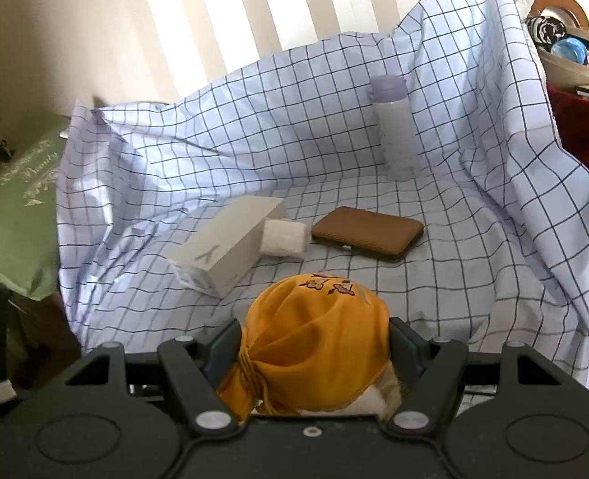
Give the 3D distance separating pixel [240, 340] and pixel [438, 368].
Approx. 7.7 cm

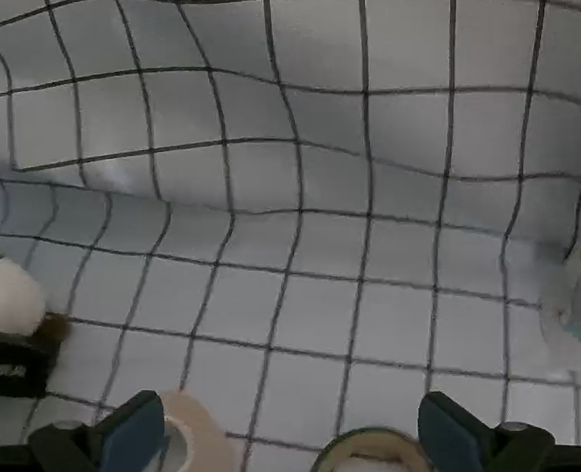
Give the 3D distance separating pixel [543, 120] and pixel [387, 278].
Approx. 9.7 cm

